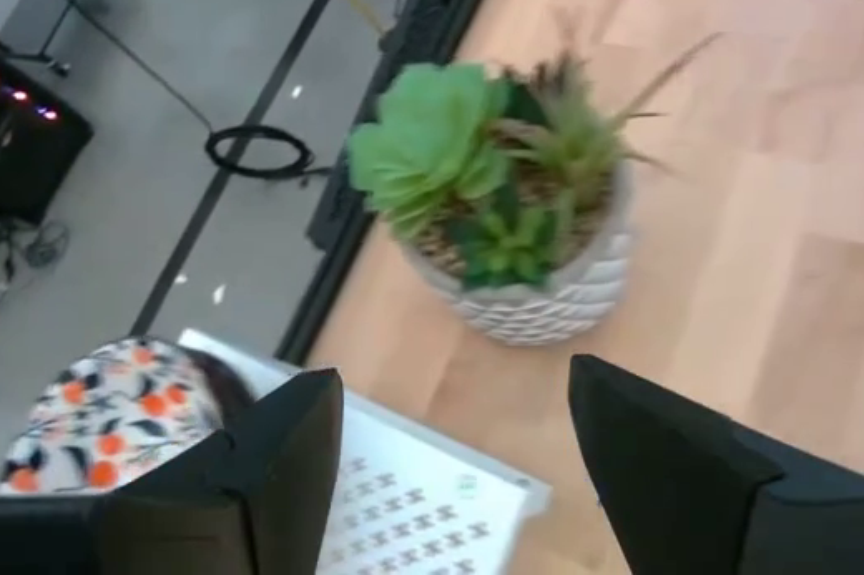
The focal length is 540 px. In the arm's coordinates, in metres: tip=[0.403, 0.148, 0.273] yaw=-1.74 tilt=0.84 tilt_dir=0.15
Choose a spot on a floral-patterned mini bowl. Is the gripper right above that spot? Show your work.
Floral-patterned mini bowl: pixel (117, 412)
Where the gripper would land: (559, 480)
Gap right in the picture: about -0.181 m
Gap up in the picture: about 0.021 m
Picture right, in the arm's axes = (cos(yaw), sin(yaw)) = (cos(-1.74), sin(-1.74)) = (-0.168, -0.986)
Picture up, in the arm's axes = (-sin(yaw), cos(yaw)) = (0.986, -0.168)
Move = gap right * picture right + gap up * picture up = -0.181 * (-0.168, -0.986) + 0.021 * (0.986, -0.168) = (0.051, 0.175) m
Target = tip + move = (0.403, 0.148) + (0.051, 0.175) = (0.454, 0.323) m
Length of the move = sqrt(0.051^2 + 0.175^2) = 0.182 m
Lined up (within 0.02 m)? 0.182 >= 0.02, so no
